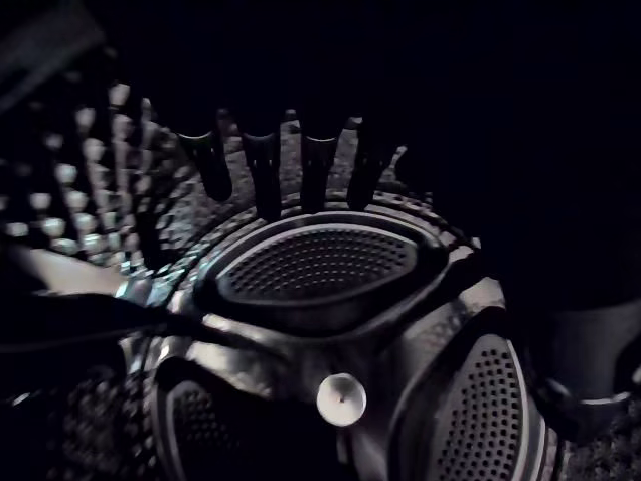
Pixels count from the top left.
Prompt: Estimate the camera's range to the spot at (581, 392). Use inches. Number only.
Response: 2.7

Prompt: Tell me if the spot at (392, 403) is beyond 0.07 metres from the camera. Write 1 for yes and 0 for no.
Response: 1

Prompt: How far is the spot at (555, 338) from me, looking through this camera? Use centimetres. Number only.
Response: 6.6

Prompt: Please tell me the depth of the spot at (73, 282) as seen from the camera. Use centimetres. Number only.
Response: 9.8

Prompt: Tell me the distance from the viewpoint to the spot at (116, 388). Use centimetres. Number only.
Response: 11.3

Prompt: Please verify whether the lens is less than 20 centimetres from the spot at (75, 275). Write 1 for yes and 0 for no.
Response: 1

